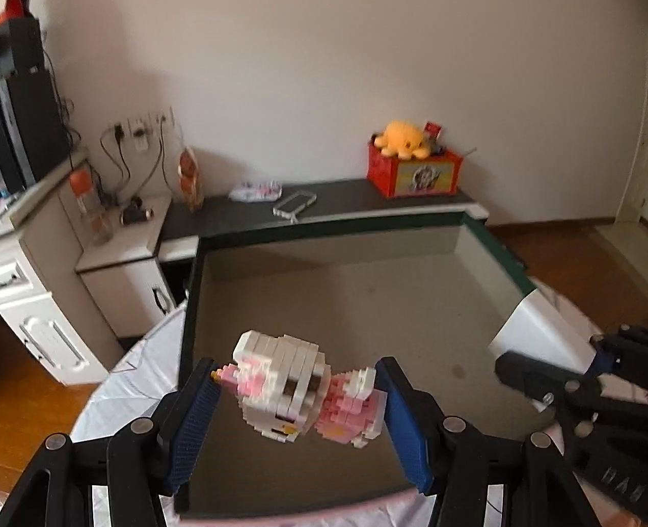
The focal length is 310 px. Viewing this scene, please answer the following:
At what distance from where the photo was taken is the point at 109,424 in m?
0.18

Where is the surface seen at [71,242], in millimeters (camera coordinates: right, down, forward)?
(-789, -81, 752)

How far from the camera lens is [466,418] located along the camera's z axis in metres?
0.19

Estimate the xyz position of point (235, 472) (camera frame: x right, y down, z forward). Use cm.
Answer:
(-5.3, 13.1, 15.9)

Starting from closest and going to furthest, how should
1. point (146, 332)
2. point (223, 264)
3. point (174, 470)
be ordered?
point (174, 470)
point (223, 264)
point (146, 332)

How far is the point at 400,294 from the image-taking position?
29.3 cm

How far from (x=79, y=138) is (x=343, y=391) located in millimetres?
1277

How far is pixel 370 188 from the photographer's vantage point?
46.43 inches

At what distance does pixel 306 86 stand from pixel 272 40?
214 mm

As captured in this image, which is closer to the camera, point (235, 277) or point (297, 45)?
point (235, 277)

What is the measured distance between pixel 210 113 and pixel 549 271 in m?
1.83

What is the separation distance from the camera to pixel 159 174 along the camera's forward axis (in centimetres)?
102.9

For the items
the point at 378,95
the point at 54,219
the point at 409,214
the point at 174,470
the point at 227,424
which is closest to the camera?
the point at 174,470

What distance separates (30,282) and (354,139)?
1208 millimetres

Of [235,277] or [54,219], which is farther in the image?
[54,219]

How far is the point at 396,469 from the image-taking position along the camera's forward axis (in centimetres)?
16.7

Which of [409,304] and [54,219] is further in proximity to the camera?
[54,219]

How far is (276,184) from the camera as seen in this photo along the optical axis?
45.64 inches

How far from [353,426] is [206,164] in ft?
3.79

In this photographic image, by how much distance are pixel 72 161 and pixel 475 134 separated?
166.4 centimetres

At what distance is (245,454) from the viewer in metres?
0.17

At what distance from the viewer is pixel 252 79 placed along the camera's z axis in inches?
36.68

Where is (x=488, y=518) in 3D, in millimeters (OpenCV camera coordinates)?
(115, 162, 133)
